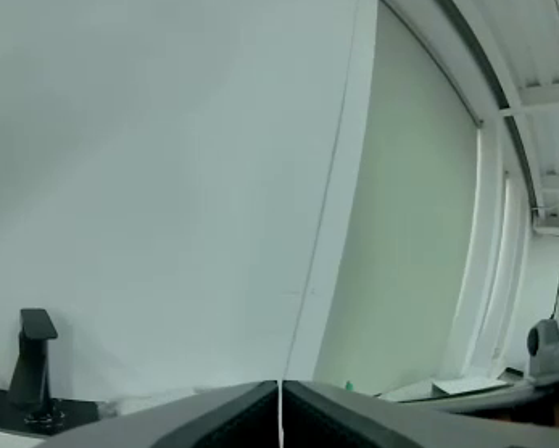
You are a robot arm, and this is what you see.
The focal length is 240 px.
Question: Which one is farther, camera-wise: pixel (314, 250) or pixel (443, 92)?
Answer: Pixel (443, 92).

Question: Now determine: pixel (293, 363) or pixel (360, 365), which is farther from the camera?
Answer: Pixel (360, 365).

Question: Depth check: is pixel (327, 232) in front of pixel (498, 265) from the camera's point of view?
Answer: Yep.

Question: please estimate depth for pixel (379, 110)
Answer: 988 mm.

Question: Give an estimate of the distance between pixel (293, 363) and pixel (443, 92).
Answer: 1844 mm.

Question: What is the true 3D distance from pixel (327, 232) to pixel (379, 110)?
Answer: 723 mm.

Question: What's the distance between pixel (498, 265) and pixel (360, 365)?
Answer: 1709 mm.

